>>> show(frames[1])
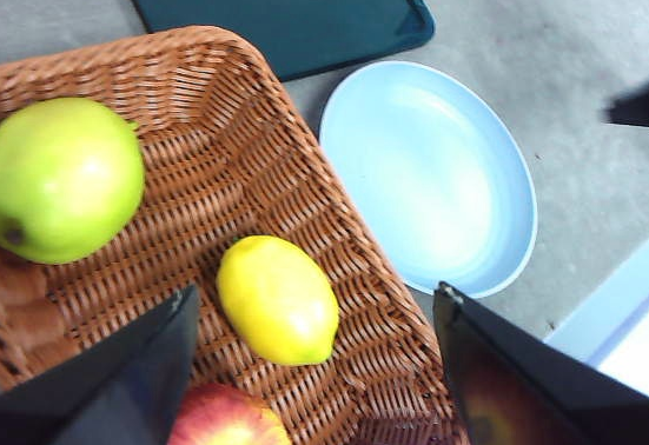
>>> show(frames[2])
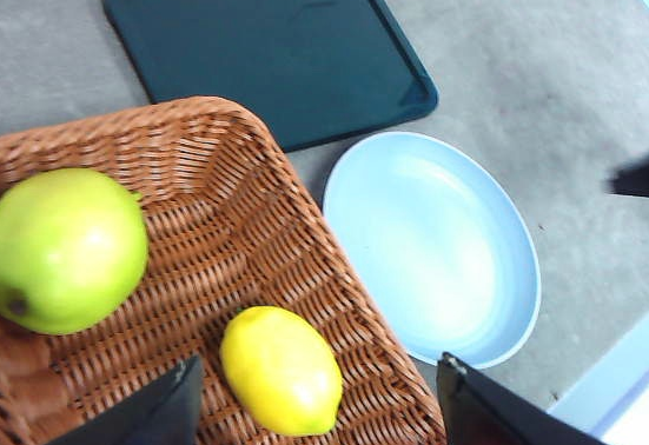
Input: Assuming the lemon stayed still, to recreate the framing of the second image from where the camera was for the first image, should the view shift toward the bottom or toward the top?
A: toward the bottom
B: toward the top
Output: B
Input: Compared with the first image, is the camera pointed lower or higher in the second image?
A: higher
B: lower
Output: A
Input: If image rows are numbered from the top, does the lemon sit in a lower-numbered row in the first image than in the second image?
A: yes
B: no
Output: A
